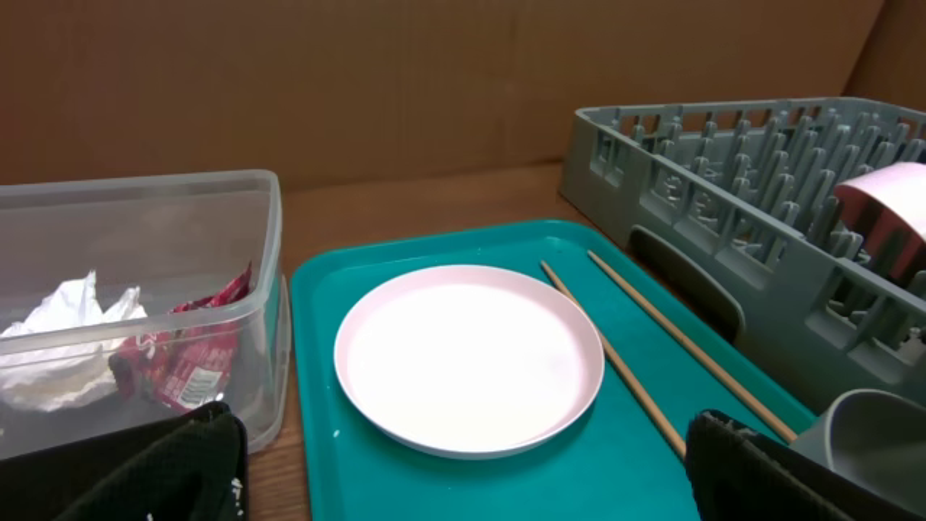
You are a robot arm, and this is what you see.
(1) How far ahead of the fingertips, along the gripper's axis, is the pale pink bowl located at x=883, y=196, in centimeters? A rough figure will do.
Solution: 27 cm
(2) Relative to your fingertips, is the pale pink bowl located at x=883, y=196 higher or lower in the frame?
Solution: Higher
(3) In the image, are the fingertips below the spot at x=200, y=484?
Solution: No
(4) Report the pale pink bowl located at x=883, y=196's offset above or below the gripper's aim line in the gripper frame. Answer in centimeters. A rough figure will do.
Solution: 4 cm down
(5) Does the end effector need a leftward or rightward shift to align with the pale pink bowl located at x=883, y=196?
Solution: Right
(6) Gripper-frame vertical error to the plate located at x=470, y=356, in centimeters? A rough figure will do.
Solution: 14 cm down
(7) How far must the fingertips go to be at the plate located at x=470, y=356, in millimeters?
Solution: 249 mm
